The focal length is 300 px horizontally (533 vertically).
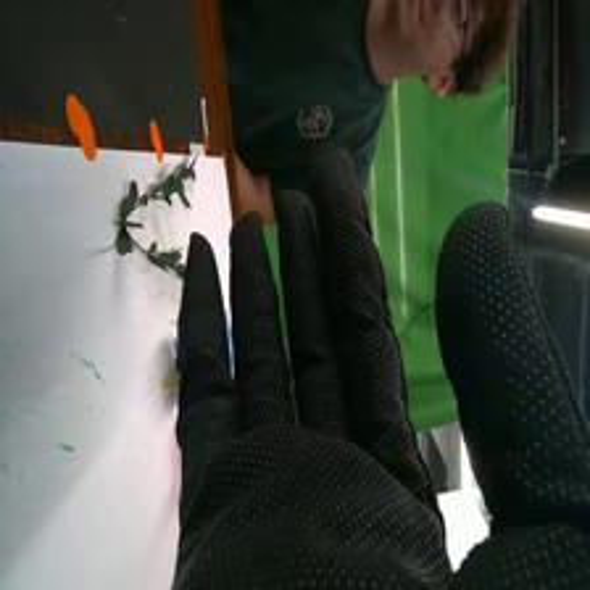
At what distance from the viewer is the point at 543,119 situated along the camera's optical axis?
2.273 m

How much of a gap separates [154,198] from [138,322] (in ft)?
0.212

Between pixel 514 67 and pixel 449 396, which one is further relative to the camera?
pixel 514 67

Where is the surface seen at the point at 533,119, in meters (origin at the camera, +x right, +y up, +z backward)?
(1.885, 0.781, -2.361)

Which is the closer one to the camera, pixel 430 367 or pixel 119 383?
pixel 119 383

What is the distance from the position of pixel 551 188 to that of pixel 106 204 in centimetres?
288.1

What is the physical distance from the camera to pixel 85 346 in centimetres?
16.6

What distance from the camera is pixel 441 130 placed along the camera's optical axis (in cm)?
138.0

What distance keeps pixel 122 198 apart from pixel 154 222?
37 mm

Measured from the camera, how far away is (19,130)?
137 mm

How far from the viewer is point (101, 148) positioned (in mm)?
189

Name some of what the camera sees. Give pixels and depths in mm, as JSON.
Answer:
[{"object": "orange markers", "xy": [80, 127], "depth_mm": 172}, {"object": "curved leafy stem", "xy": [130, 212], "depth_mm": 213}]

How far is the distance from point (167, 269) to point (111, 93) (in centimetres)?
8.8

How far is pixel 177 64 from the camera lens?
0.307 metres

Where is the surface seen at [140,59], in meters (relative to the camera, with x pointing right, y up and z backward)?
(-0.128, 0.107, -0.240)

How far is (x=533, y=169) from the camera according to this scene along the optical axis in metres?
2.371

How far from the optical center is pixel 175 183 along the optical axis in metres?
0.283

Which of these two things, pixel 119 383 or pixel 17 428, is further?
pixel 119 383
